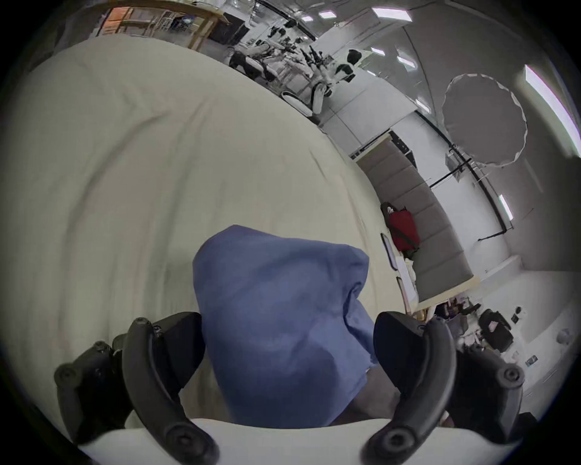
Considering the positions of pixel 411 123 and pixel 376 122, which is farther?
pixel 411 123

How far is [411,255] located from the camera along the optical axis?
789 millimetres

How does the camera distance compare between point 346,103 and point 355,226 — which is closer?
point 355,226

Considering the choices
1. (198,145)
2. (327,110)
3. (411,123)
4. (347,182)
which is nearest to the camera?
(198,145)

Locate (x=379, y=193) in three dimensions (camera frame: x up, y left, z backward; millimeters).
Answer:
(272, -607, -1054)

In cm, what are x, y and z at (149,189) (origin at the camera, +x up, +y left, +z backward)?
(4.1, 13.3, -12.4)

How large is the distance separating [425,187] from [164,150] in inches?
47.14

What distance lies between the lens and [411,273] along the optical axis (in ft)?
2.425

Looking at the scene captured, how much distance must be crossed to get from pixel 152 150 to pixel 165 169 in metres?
0.035

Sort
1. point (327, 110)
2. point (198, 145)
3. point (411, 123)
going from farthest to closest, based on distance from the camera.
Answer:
point (411, 123), point (327, 110), point (198, 145)

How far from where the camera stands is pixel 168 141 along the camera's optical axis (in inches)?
6.27

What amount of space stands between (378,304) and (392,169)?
3.379 feet

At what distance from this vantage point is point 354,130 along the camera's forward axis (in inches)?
98.75

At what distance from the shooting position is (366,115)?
232.5cm

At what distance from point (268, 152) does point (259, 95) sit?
17.48 inches

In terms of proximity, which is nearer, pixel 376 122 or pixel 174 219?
pixel 174 219

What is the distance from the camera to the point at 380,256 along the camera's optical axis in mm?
506

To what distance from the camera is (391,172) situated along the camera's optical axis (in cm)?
101.0

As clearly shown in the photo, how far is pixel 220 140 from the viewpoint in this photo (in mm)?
232

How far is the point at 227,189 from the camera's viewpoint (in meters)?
0.196

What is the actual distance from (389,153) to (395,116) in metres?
1.866

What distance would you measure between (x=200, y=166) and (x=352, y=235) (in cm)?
36.0

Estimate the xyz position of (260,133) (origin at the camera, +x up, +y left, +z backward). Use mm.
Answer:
(220, 68, -336)
